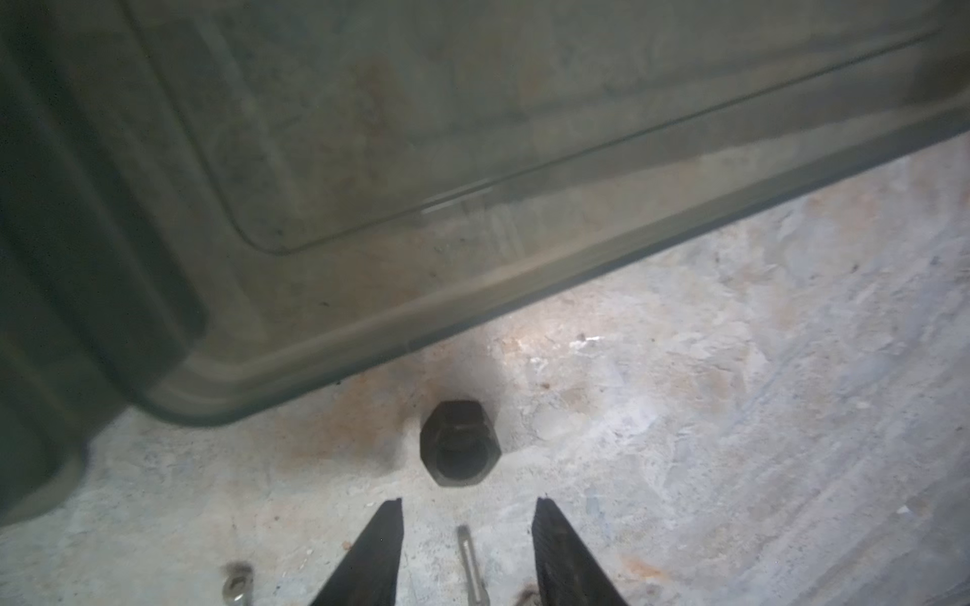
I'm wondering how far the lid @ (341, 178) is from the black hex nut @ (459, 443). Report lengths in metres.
Approximately 0.069 m
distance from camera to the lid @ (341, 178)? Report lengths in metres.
Approximately 0.075 m
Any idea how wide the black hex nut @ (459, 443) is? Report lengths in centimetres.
Approximately 2.1 cm
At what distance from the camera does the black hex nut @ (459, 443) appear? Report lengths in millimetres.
Approximately 94 mm
